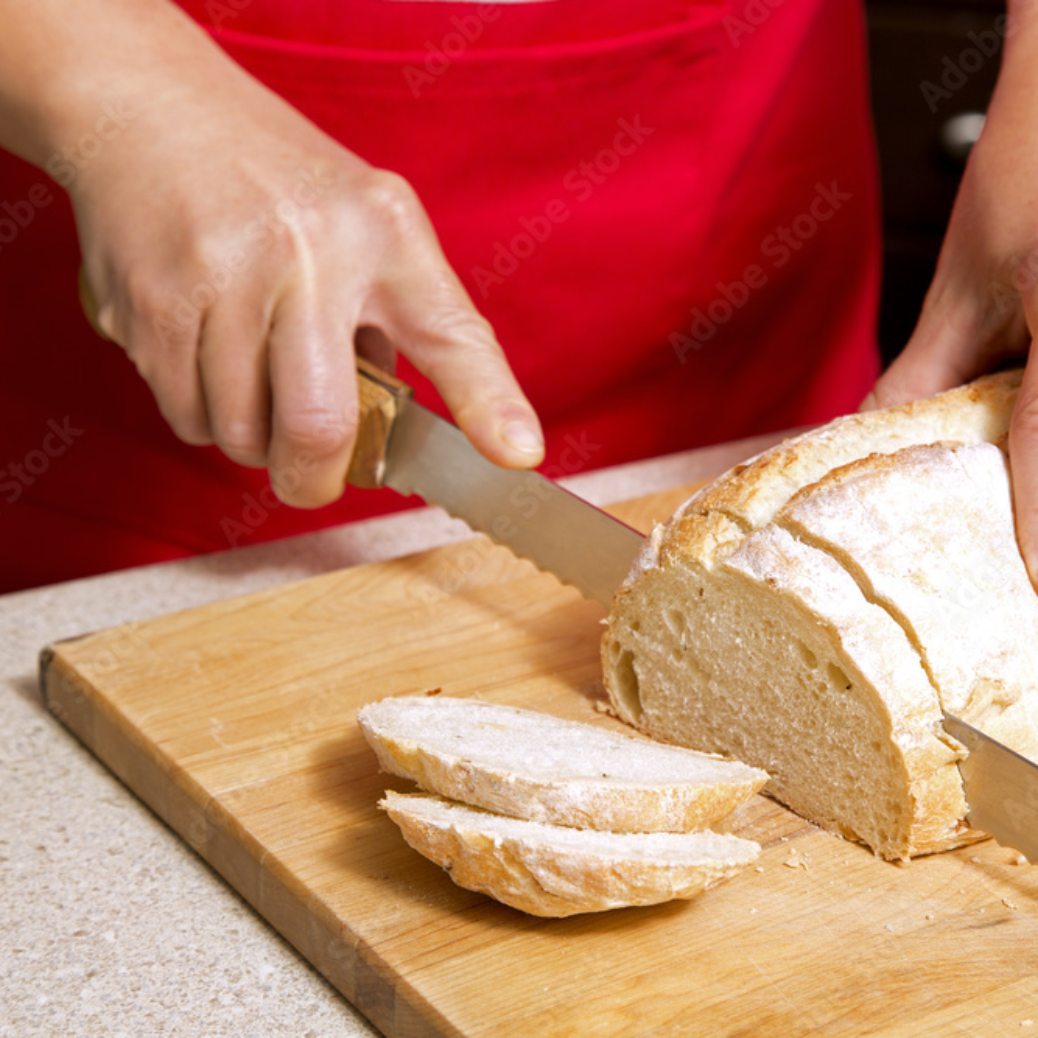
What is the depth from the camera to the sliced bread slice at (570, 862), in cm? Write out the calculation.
Edge pixels: (380, 807), (758, 857)
Actual size parallel to the image plane ~ 7.5 cm
Size in the image = sqrt((758 - 380)**2 + (857 - 807)**2) = 381 px
Focal length ~ 4010 px
Distance from the camera = focal length * actual size / size in the image = 4010 * 7.5 / 381 = 78.9 cm
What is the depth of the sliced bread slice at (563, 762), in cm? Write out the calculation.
Edge pixels: (359, 721), (737, 808)
Actual size parallel to the image plane ~ 7.8 cm
Size in the image = sqrt((737 - 359)**2 + (808 - 721)**2) = 388 px
Distance from the camera = focal length * actual size / size in the image = 4010 * 7.8 / 388 = 80.6 cm
